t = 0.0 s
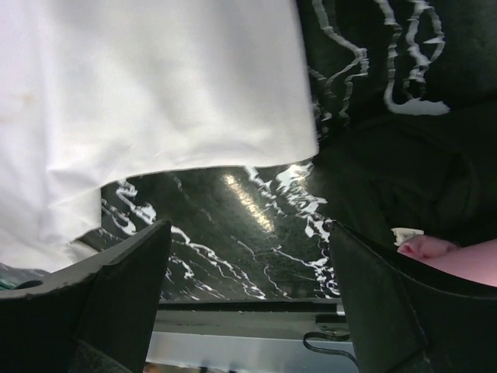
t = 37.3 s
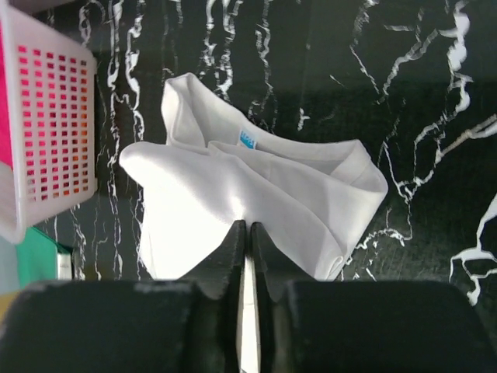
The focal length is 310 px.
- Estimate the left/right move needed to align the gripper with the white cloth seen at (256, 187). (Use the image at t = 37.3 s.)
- Right: 4 millimeters.
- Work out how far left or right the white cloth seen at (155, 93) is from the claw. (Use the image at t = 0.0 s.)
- Left: 50 millimeters.
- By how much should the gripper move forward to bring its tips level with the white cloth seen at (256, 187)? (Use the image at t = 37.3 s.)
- 22 millimeters.
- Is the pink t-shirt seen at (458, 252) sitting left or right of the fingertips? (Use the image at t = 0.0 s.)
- Right.
